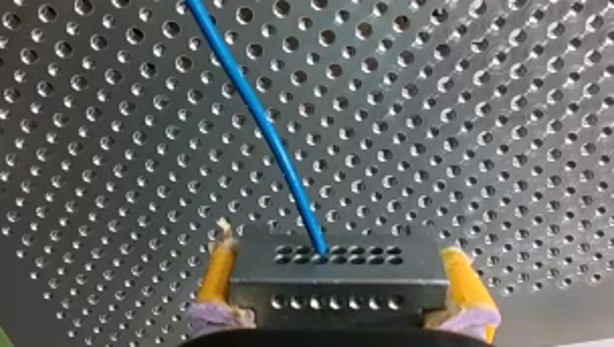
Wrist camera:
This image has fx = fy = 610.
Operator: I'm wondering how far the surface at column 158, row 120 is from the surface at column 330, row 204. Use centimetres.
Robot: Approx. 11.8 cm
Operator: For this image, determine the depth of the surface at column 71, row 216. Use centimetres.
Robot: Approx. 39.8 cm
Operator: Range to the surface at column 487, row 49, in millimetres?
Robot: Approx. 328 mm
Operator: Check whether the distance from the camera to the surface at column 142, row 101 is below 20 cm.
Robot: No
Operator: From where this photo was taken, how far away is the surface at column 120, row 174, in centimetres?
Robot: Approx. 38.0 cm
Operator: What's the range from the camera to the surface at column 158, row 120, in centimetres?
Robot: Approx. 35.7 cm
